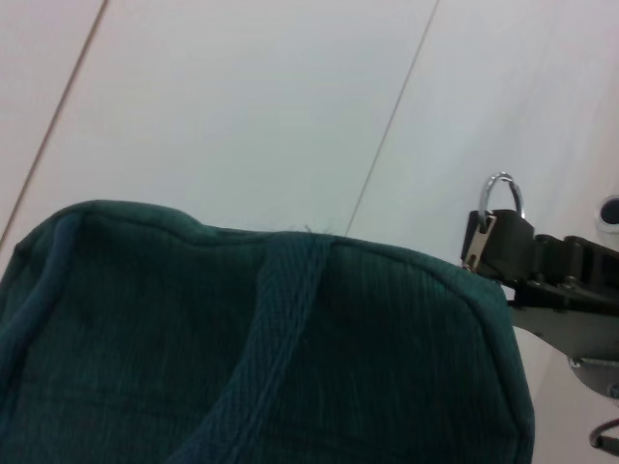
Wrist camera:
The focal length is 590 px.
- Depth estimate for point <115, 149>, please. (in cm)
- Point <115, 149> sits about 44.3 cm away.
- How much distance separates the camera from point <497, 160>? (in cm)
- Depth: 92.3 cm.
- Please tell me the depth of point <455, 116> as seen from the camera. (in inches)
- I'd estimate 31.2 in.
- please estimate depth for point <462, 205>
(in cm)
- Roughly 87.2 cm from the viewpoint.
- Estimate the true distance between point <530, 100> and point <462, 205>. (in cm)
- Roughly 23.3 cm in a straight line.
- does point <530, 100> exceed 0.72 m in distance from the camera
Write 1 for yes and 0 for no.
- 1
